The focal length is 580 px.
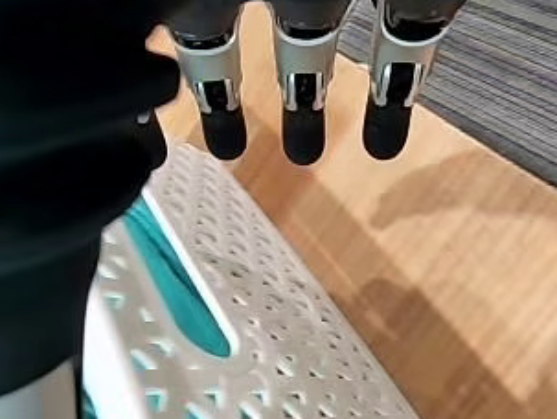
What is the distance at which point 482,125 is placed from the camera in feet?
2.313

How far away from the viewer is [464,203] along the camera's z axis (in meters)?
0.277

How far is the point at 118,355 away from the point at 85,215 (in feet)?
0.344

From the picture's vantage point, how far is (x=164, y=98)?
2.78 inches

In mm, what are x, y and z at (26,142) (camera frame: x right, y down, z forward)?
(-23, -6, 55)

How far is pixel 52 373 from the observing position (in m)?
0.069

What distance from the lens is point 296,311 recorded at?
25.7 centimetres

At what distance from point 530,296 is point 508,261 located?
0.018m

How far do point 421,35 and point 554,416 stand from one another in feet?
0.565

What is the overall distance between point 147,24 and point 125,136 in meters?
0.013

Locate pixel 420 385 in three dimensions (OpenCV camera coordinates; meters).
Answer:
(0.066, 0.082, 0.263)

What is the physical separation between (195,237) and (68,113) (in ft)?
0.634

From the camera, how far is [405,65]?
156mm

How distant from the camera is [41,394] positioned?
0.068 meters

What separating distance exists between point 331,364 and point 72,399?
170 millimetres

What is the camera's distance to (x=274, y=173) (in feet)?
1.184

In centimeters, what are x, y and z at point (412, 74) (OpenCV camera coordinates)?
(3.6, -3.6, 15.9)

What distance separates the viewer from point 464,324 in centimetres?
26.4
